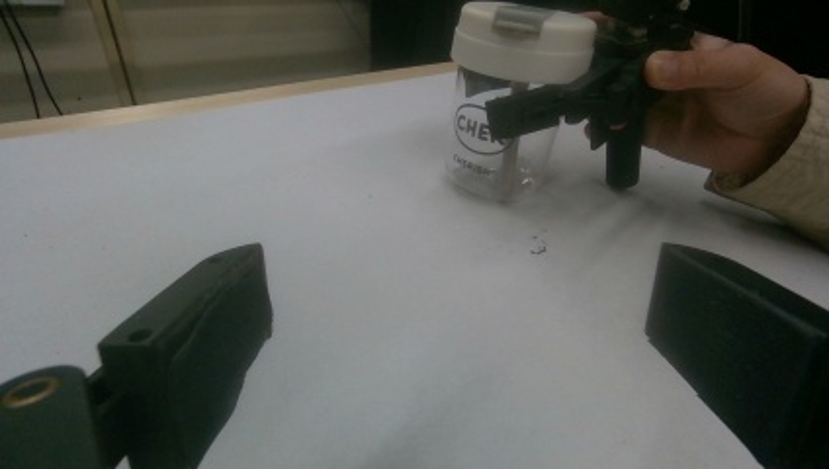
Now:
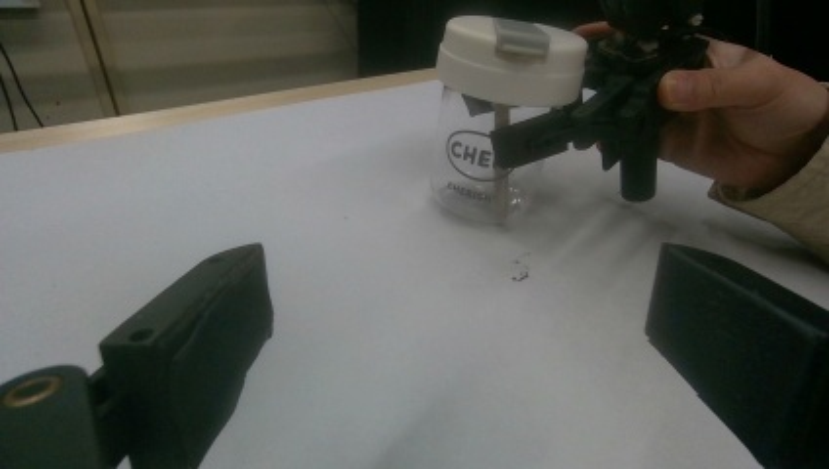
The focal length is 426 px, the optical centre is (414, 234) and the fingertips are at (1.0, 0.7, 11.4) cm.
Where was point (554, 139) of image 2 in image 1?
[546, 112]
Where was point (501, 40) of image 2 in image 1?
[497, 16]
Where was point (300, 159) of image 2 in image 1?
[318, 143]
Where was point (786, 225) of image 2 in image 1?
[775, 211]
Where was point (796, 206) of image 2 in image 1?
[781, 192]
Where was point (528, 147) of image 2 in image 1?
[522, 118]
